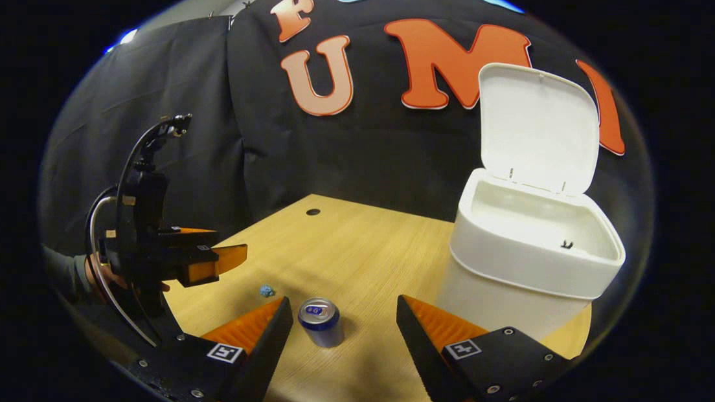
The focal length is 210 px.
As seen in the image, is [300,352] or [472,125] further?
[472,125]

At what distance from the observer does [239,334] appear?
74 mm

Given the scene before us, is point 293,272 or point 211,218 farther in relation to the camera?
point 211,218

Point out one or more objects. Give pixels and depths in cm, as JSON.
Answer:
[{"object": "can", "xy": [320, 322], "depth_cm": 22.1}]

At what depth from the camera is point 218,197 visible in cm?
67.5

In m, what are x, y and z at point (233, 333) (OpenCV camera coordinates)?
(-0.065, 0.080, 0.074)

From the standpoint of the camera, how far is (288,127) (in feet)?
2.348

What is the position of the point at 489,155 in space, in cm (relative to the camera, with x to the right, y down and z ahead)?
(18.7, -7.5, 24.1)

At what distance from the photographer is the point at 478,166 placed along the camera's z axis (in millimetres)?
454

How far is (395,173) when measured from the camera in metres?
0.609

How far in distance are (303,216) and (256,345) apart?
2.093 ft

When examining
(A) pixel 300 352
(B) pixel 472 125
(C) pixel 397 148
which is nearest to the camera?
(A) pixel 300 352

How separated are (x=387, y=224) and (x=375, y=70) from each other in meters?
0.500

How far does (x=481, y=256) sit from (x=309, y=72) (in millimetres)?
711

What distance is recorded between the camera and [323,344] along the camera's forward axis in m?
0.240

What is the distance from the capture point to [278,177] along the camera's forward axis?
82.1 cm

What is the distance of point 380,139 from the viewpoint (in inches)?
22.52

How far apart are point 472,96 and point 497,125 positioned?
22.9cm
